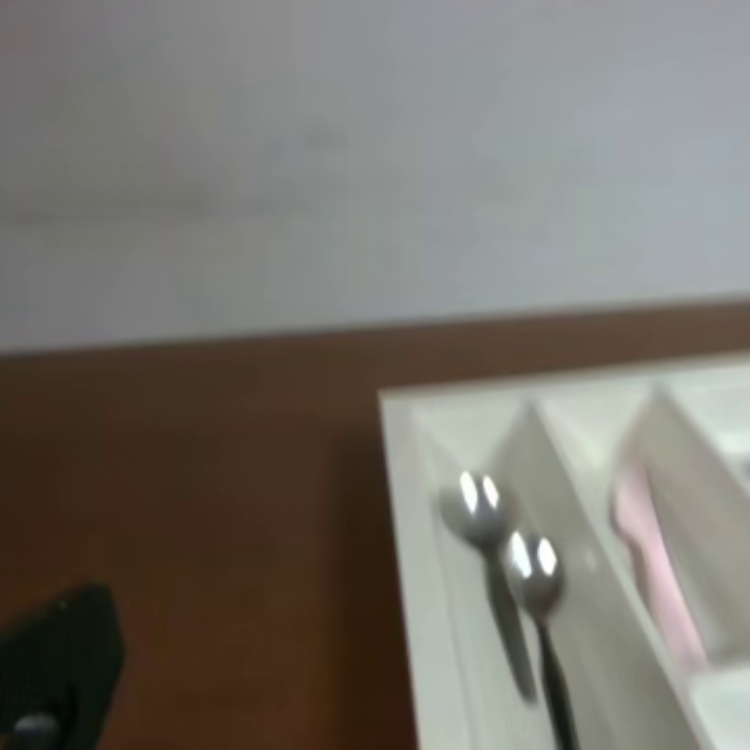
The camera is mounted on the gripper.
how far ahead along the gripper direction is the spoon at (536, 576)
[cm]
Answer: 18.0 centimeters
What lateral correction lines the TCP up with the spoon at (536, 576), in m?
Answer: 0.045 meters to the right
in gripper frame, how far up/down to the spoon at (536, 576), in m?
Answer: 0.158 meters down
